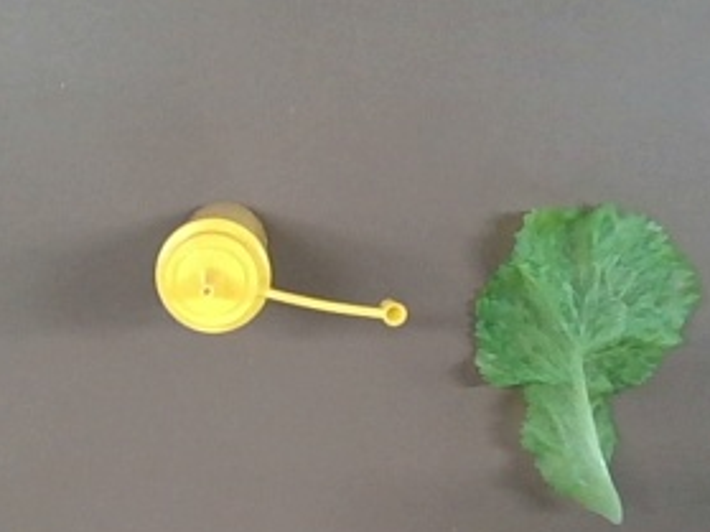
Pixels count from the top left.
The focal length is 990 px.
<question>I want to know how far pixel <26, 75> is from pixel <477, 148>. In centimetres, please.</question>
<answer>24.4 centimeters</answer>
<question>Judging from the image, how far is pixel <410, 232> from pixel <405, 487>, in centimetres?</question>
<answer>14.8 centimeters</answer>
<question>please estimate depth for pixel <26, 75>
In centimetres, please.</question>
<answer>52.2 centimeters</answer>
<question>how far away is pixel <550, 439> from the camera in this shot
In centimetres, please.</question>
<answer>54.6 centimeters</answer>
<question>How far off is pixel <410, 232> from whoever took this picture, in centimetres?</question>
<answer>55.1 centimeters</answer>
